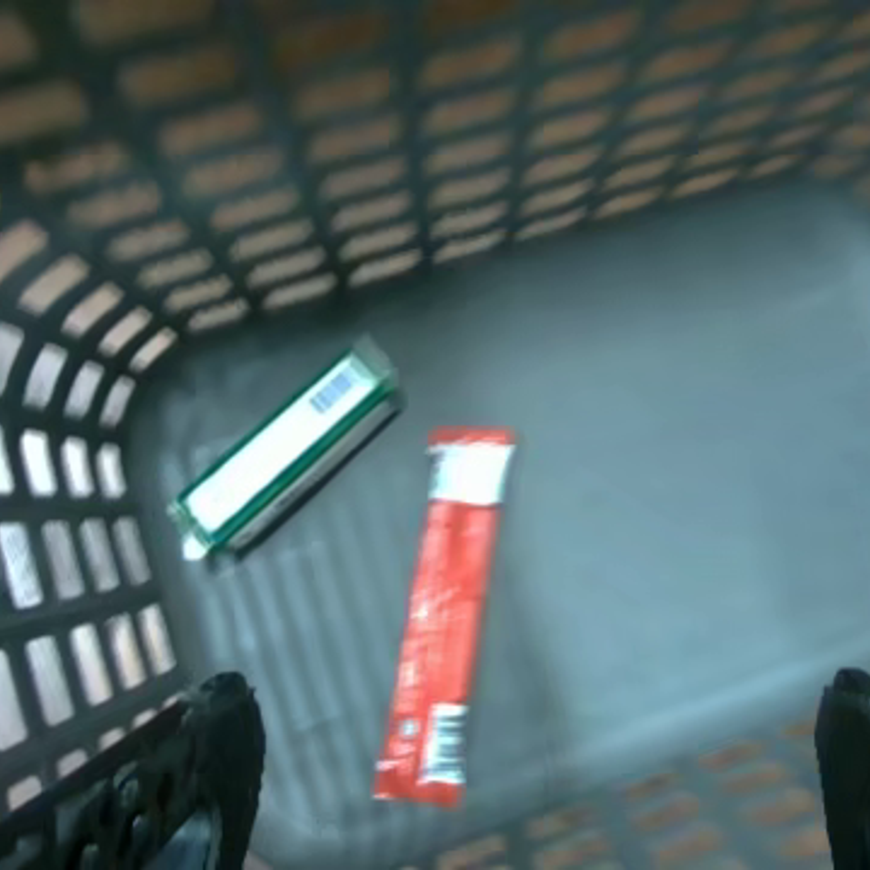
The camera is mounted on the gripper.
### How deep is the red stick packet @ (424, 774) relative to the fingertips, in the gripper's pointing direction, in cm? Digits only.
15.5

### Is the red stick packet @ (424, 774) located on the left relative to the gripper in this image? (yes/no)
yes

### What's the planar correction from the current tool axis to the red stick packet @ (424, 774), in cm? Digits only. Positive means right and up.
[-4.9, -19.1]

